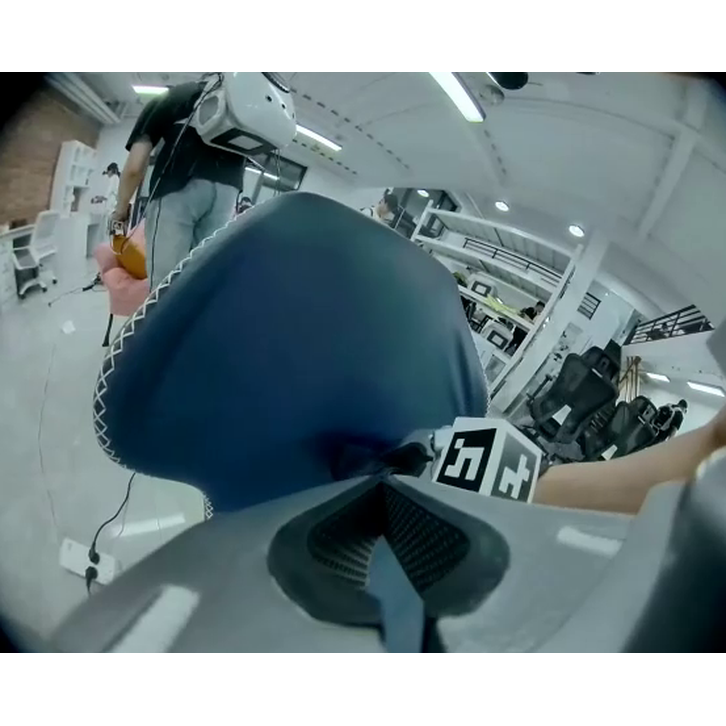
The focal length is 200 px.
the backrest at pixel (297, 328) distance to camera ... 0.162 m
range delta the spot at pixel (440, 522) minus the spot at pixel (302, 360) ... -0.106 m
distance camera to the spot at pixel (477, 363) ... 0.283 m
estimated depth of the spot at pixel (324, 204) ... 0.150 m
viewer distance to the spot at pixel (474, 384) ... 0.282 m
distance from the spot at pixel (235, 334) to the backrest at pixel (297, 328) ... 0.049 m
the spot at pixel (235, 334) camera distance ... 0.133 m
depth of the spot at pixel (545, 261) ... 1.619 m
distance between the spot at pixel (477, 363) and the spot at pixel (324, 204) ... 0.288 m
